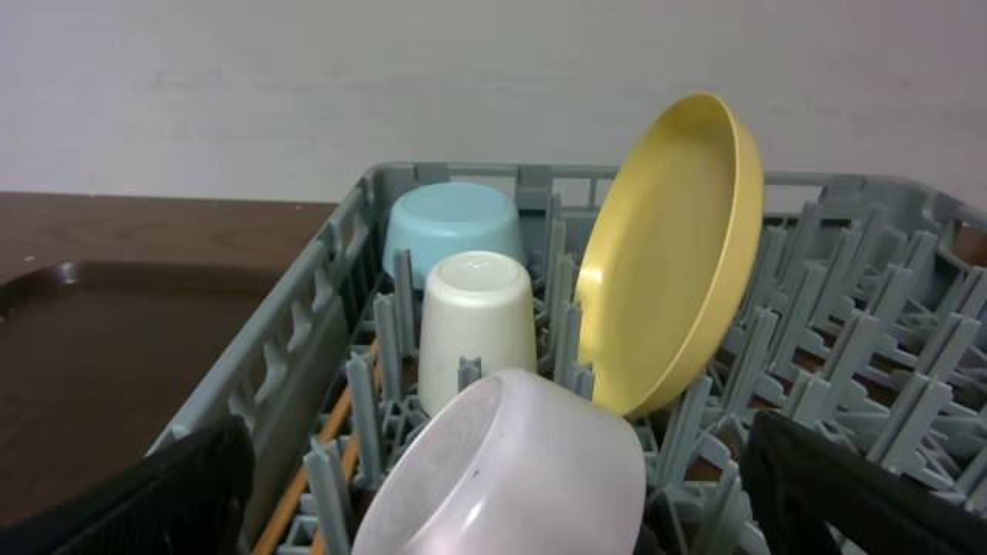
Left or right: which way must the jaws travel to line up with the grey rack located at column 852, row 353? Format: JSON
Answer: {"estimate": "right"}
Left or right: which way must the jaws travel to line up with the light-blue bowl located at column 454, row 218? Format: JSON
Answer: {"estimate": "left"}
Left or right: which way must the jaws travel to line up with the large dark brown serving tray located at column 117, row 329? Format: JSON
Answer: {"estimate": "left"}
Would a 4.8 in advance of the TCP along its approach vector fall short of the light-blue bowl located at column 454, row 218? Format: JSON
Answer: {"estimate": true}
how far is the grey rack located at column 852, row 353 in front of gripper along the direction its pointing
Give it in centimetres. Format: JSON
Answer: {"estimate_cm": 17.3}
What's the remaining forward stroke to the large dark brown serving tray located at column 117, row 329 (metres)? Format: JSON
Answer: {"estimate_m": 0.274}
